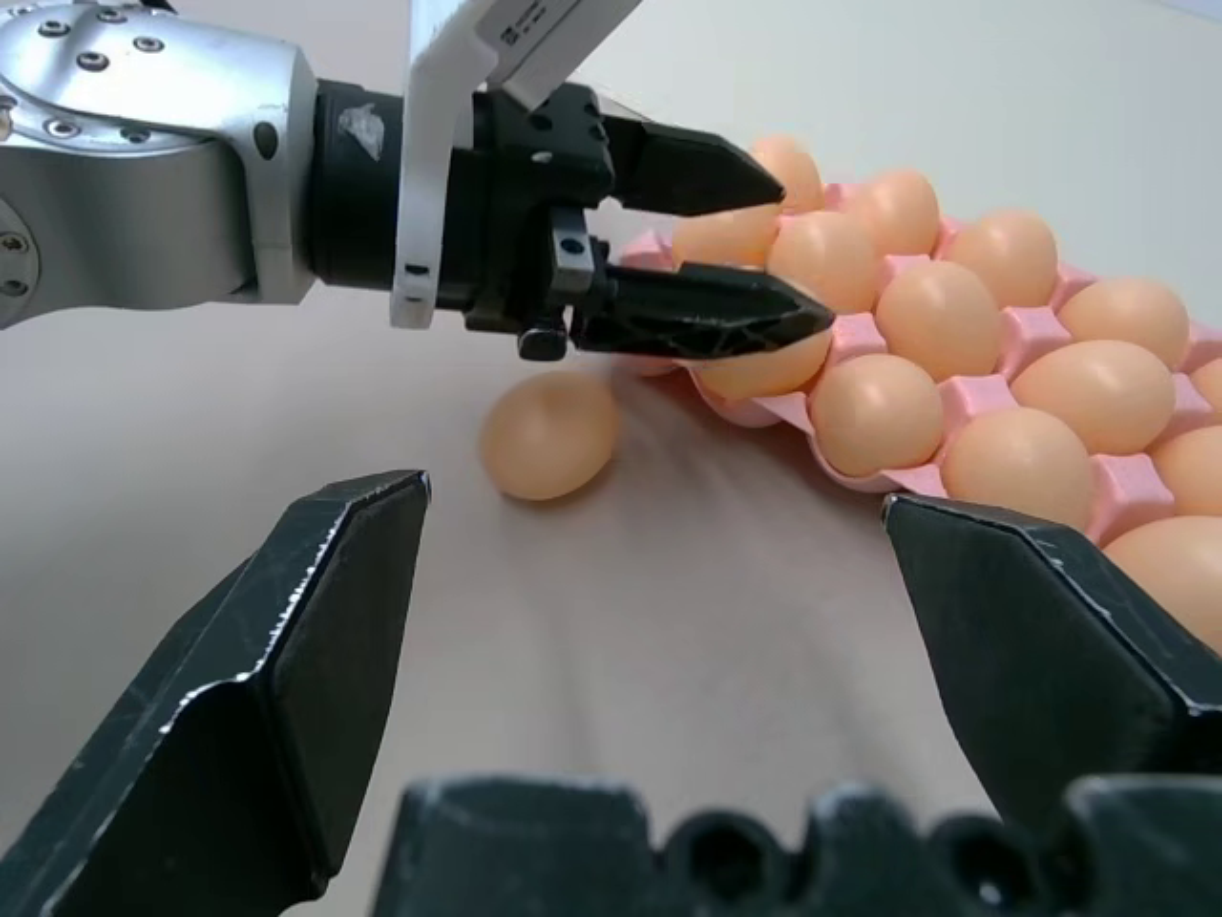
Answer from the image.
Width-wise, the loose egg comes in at 1.8 in.
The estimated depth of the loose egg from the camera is 9.5 in.
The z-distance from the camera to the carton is 9.0 in.
